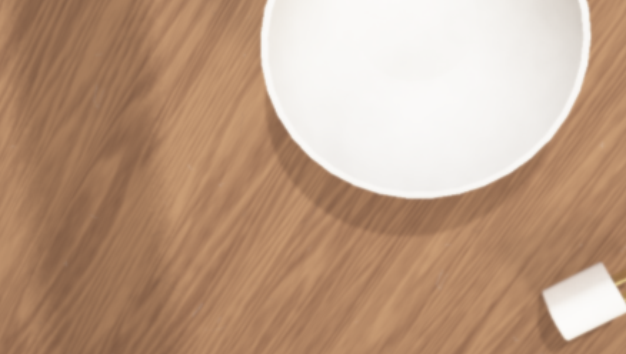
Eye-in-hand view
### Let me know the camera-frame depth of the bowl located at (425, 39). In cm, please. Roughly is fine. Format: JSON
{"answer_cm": 44}

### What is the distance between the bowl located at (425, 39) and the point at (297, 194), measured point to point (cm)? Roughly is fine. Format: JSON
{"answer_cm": 12}

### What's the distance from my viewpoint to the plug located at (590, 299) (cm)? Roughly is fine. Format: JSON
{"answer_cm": 47}

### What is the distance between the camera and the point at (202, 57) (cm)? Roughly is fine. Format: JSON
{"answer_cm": 45}

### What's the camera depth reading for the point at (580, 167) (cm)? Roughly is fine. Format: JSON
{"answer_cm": 47}

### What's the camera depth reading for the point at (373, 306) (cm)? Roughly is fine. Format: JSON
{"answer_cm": 51}

